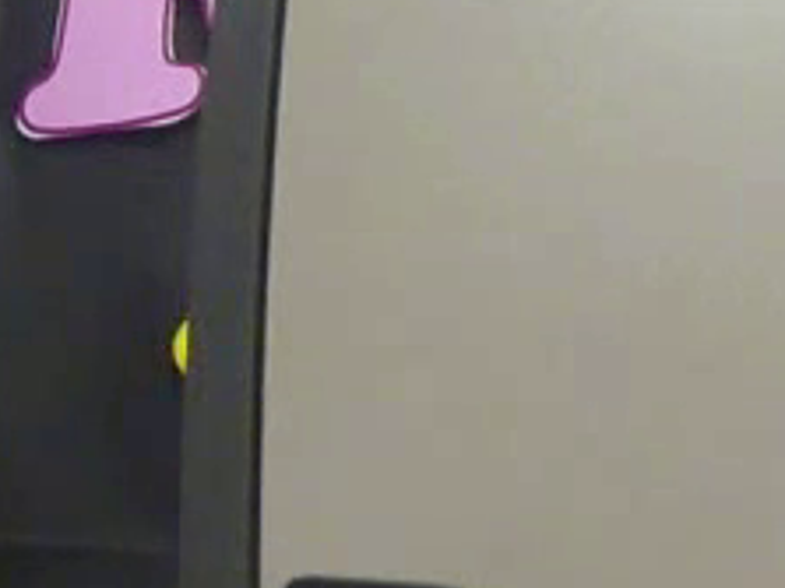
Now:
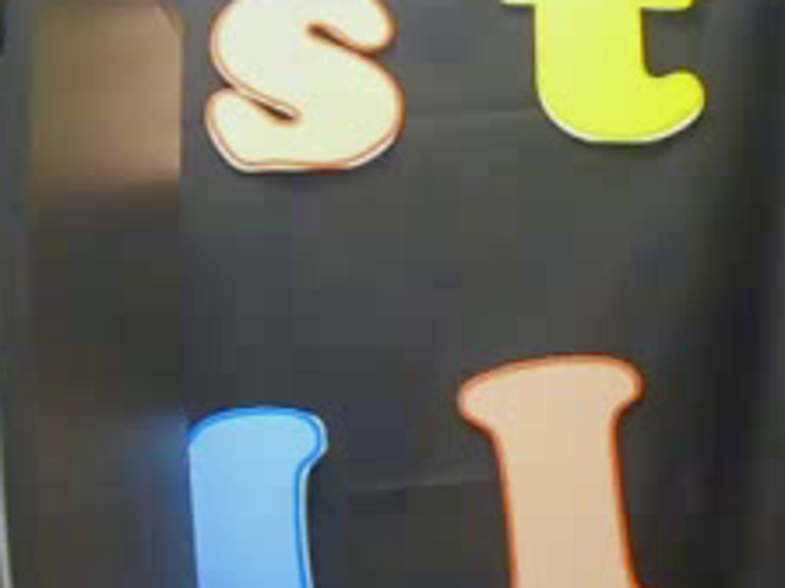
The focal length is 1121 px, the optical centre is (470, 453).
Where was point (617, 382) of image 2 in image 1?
out of view
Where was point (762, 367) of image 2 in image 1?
out of view
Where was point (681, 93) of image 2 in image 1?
out of view
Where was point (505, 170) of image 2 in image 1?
out of view
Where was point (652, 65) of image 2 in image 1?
out of view
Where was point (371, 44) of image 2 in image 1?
out of view
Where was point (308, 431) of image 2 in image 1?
out of view
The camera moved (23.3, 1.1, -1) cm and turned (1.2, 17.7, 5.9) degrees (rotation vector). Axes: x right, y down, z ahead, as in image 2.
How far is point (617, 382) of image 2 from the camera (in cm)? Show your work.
In image 1: out of view, so can't triangulate
Estimated depth ~ 100.1 cm
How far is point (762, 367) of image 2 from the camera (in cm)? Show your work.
In image 1: out of view, so can't triangulate
Estimated depth ~ 100.5 cm
